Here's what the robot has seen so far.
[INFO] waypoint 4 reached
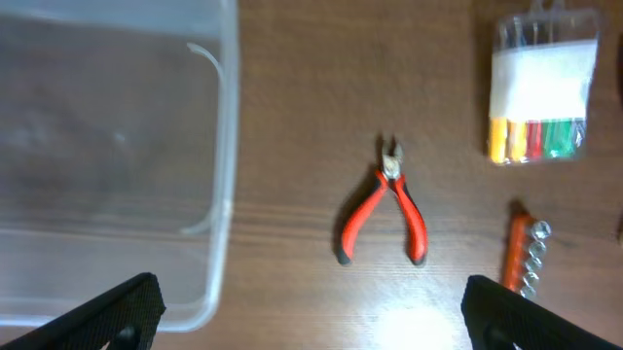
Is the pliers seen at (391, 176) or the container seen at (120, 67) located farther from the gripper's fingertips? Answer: the container
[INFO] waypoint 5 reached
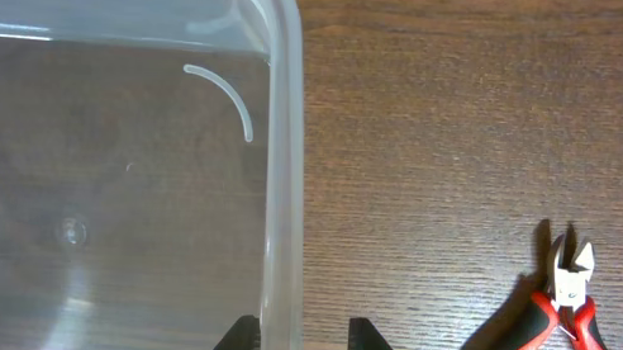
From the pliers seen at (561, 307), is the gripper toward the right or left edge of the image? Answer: left
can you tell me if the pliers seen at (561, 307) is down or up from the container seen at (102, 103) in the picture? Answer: down
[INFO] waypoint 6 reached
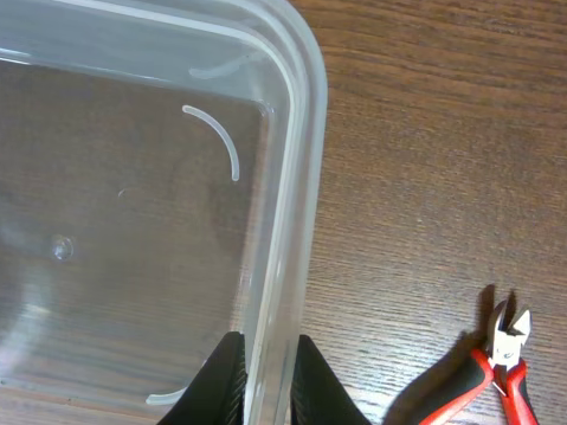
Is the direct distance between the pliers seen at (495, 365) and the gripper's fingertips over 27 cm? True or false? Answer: false
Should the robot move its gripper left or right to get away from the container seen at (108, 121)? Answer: right
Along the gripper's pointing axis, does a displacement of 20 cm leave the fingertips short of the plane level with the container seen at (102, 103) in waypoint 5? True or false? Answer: false
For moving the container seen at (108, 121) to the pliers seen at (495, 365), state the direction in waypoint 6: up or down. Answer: down
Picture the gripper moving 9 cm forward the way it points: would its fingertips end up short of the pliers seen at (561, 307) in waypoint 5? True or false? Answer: false
